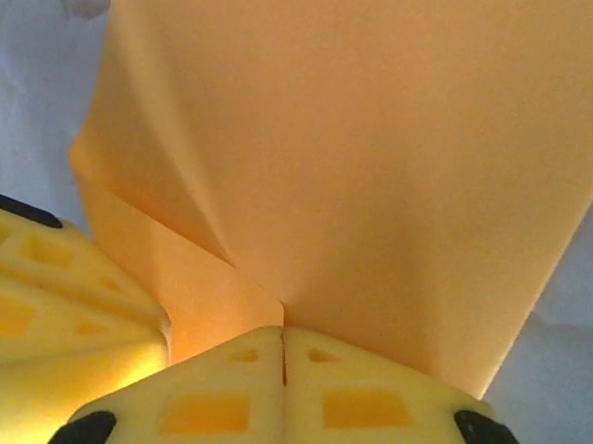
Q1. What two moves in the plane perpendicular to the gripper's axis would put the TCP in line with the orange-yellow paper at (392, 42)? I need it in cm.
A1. 1.6 cm right, 5.4 cm up

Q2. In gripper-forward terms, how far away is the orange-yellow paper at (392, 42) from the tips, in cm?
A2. 0.8 cm

